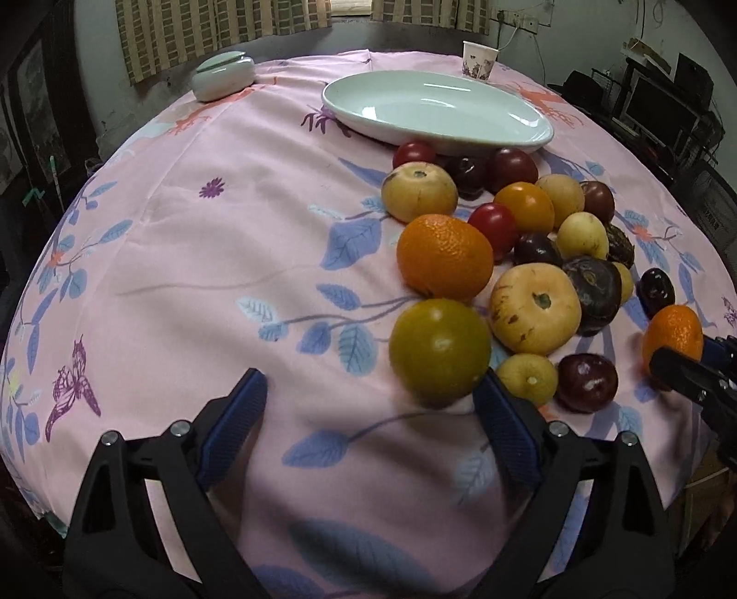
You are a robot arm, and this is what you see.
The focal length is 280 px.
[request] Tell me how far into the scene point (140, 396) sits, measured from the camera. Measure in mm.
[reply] I'd estimate 101 millimetres.
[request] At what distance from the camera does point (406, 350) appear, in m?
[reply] It's about 0.094 metres away.
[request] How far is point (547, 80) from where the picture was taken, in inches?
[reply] Approximately 34.8 inches.
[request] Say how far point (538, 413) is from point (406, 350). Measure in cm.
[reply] Close to 5.1 centimetres.
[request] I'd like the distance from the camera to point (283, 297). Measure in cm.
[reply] I'd estimate 13.8 centimetres.
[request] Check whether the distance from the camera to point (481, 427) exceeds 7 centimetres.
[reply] Yes
